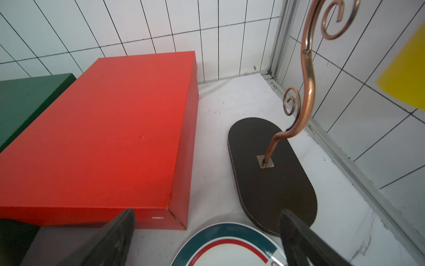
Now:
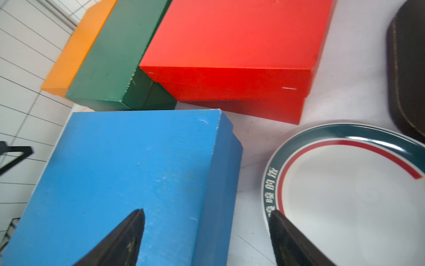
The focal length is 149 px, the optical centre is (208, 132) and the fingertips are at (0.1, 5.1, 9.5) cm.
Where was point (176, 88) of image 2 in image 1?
[35, 219]
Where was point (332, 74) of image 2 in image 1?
[204, 175]
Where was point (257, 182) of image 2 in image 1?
out of view
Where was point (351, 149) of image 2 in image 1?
[227, 247]
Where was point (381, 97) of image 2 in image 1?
[235, 191]
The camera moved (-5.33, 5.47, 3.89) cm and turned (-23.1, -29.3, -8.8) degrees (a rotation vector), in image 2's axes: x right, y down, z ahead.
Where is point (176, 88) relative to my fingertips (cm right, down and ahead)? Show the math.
Match in image 1: (35, 219)
Lens distortion: small, but non-square pixels can throw off triangulation
Depth ≈ 27.7 cm
Right of the camera ≈ -5.9 cm
Down from the camera ≈ -7.7 cm
From the fingertips = (right, down, depth) - fingertips = (-5.9, -7.7, 27.7) - (0.1, 5.1, 9.5) = (-6.0, -12.8, 18.2) cm
Would the fingertips close on that exact spot? no
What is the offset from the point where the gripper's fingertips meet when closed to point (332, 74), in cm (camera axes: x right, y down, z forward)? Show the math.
Match in image 1: (204, 175)
Lens distortion: small
With the camera's turn undone = (204, 175) rotated by (23.1, 29.3, 8.8) degrees = (283, 119)
Parallax in x = 283 - 332 = -49 px
Pixels from centre = 283 - 208 = 75 px
Depth = (focal length · move right - pixels from centre · move ahead) / parallax = (149 · (-5.33) - 75 · 3.89) / (-49) = (-794.17 - 291.75) / (-49) = -1085.92 / (-49) = 22.2 cm
Right of the camera ≈ 18.6 cm
Down from the camera ≈ -8.2 cm
From the fingertips = (right, down, depth) - fingertips = (18.6, -8.2, 22.2) - (0.1, 5.1, 9.5) = (18.5, -13.3, 12.7) cm
Would the fingertips close on that exact spot? no
